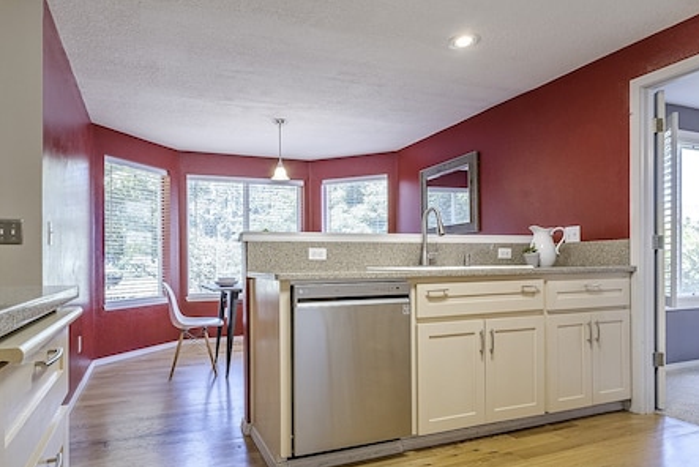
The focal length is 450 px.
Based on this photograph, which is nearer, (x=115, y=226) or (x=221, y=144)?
(x=115, y=226)

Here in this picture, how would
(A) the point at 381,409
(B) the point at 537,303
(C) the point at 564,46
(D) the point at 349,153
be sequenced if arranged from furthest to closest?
(D) the point at 349,153, (C) the point at 564,46, (B) the point at 537,303, (A) the point at 381,409

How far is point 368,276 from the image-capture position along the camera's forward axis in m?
2.11

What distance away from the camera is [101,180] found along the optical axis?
419cm

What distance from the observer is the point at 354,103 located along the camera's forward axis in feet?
13.4

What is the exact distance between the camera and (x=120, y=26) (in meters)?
2.55

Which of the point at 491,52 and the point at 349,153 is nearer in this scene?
the point at 491,52

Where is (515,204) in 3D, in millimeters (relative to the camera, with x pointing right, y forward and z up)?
(1361, 3899, 230)

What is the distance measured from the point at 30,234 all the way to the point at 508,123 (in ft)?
11.8

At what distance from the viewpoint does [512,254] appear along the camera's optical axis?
3.31 metres

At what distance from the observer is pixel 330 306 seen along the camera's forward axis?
202 centimetres

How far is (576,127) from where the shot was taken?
338 cm

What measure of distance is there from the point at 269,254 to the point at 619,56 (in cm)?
259

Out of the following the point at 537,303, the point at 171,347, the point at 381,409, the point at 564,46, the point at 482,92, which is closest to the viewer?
the point at 381,409

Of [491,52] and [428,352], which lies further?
[491,52]

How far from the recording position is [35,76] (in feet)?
7.07

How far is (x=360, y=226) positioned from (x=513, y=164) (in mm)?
2521

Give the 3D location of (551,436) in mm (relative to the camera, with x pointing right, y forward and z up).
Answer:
(1069, 2443, -1089)

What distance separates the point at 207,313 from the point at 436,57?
388 cm

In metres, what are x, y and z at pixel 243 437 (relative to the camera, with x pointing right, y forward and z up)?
(-0.58, 2.35, -1.11)

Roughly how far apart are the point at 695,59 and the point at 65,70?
3729mm

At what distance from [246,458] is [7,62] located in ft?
7.35

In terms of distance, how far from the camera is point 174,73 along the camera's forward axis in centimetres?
325
